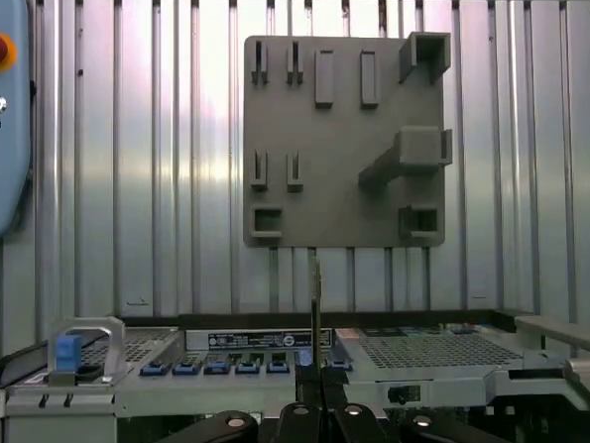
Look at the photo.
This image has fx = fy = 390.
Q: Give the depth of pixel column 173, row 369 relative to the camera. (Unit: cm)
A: 24.9 centimetres
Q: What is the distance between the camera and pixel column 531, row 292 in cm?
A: 41.1 centimetres
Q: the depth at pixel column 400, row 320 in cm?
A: 38.6 centimetres
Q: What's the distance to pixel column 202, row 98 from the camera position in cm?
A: 41.0 centimetres
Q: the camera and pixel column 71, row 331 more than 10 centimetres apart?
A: yes
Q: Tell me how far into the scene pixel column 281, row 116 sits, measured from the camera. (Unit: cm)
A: 40.5 centimetres
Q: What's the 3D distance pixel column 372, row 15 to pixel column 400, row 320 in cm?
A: 32.1 centimetres
